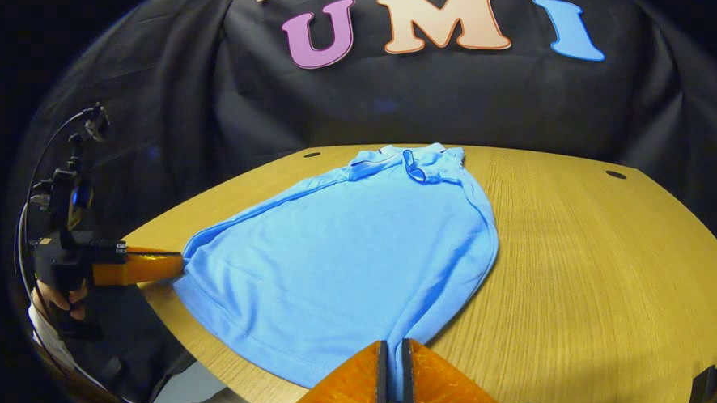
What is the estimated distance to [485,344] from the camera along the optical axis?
0.411ft

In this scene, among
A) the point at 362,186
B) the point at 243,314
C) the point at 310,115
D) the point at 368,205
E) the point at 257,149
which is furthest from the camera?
the point at 257,149

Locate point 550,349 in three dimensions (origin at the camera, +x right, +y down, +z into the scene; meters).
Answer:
(0.120, 0.103, 0.103)

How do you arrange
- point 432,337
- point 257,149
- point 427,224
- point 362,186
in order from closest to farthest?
point 432,337 → point 427,224 → point 362,186 → point 257,149

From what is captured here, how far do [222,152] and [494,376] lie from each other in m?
1.28

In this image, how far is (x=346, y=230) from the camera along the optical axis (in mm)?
297

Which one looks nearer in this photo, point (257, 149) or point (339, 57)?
point (339, 57)

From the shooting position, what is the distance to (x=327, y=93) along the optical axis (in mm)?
807

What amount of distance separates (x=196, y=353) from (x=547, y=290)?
0.977 feet

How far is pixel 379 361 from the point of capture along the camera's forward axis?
104 millimetres

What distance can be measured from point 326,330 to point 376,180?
1.065ft

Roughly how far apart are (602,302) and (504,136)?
629 millimetres

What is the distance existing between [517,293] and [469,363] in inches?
3.13

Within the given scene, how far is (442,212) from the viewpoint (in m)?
0.30

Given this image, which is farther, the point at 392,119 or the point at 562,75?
the point at 392,119

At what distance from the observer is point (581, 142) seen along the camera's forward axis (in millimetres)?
508

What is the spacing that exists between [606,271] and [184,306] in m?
0.42

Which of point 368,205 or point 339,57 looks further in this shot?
point 339,57

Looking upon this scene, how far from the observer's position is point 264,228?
0.34 metres

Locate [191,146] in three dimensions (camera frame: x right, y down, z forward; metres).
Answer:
(-0.722, -0.298, 0.920)

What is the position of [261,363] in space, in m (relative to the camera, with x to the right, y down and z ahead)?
(-0.073, 0.122, 0.137)

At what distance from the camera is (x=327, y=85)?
79.3cm

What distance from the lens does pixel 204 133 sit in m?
0.97
